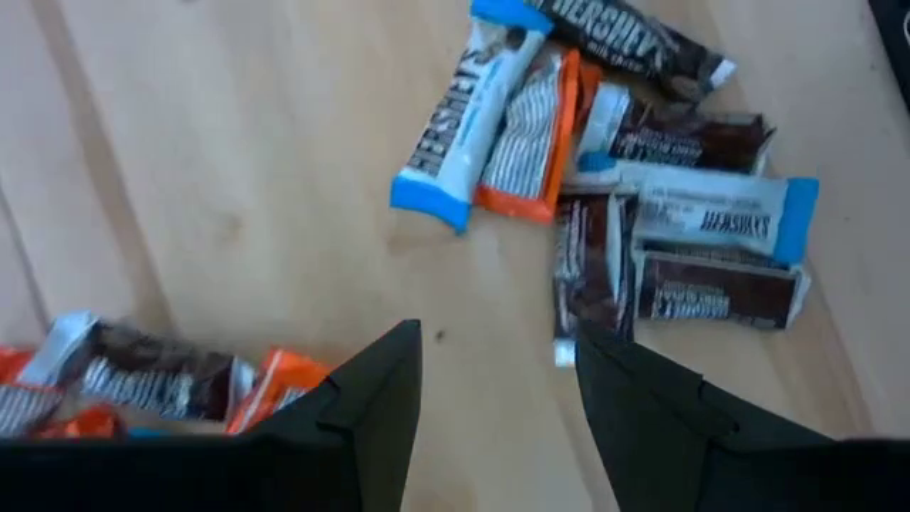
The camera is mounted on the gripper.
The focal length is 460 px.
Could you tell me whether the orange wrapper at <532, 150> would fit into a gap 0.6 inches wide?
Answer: nope
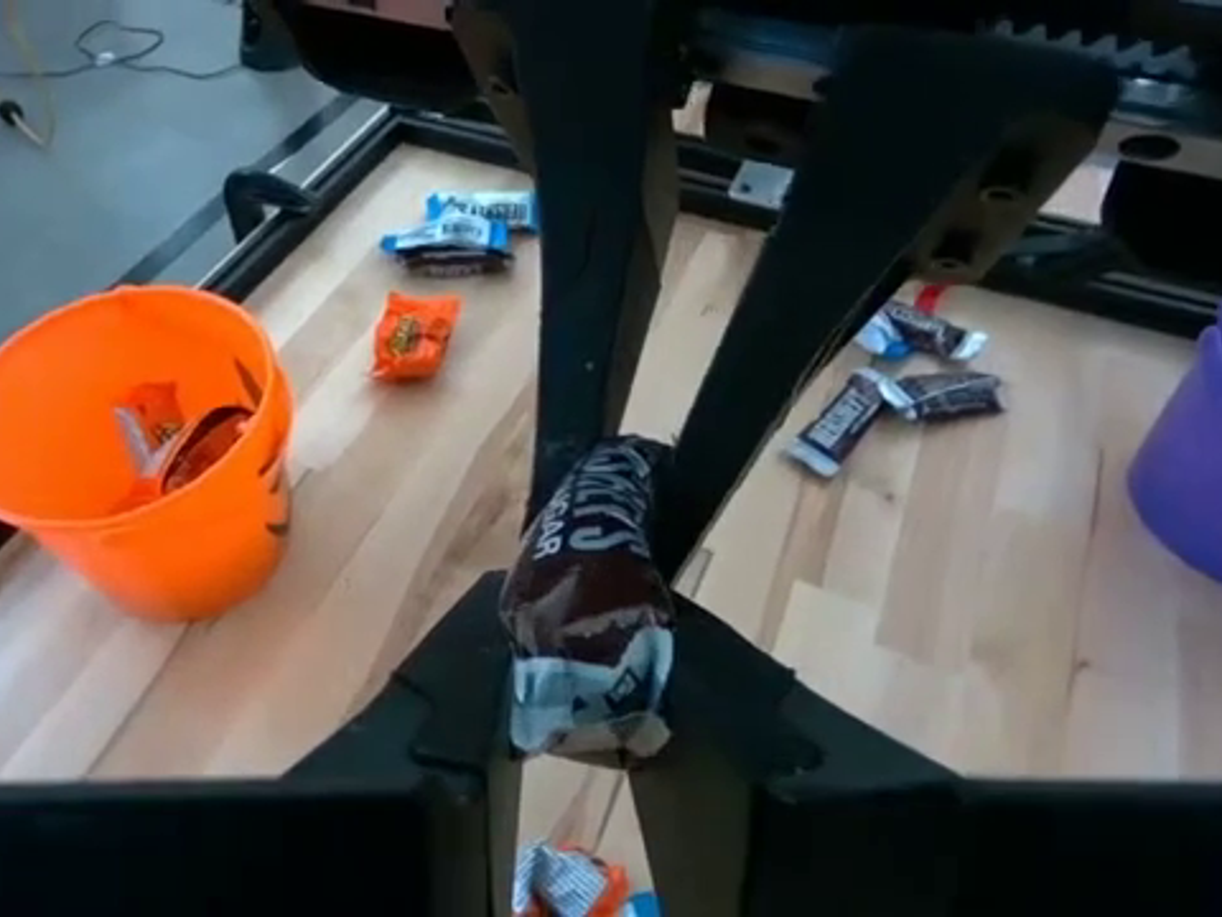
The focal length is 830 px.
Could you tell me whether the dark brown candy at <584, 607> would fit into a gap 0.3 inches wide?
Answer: nope
